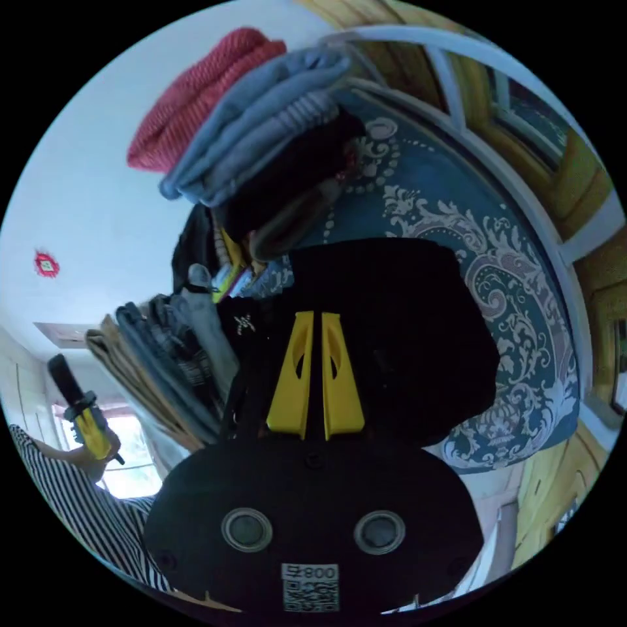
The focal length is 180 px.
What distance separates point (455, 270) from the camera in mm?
220

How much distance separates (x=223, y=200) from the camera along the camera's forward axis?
0.866ft

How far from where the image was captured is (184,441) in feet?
0.60

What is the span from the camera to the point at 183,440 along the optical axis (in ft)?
0.60

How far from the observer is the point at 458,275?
21.8cm

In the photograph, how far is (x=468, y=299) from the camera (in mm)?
209

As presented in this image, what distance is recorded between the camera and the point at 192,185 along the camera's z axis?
0.21 metres

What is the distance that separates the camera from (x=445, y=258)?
0.23 meters

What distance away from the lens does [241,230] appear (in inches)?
12.92
